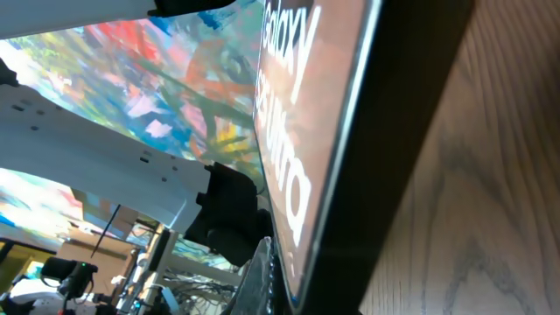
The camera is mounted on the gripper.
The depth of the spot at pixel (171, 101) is 1.080 m.
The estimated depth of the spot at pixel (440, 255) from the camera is 0.225 m.
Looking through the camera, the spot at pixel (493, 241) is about 0.197 m away.
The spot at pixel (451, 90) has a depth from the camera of 0.287 m.
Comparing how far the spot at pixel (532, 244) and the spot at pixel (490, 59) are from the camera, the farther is the spot at pixel (490, 59).
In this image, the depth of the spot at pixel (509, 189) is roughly 0.202 m.
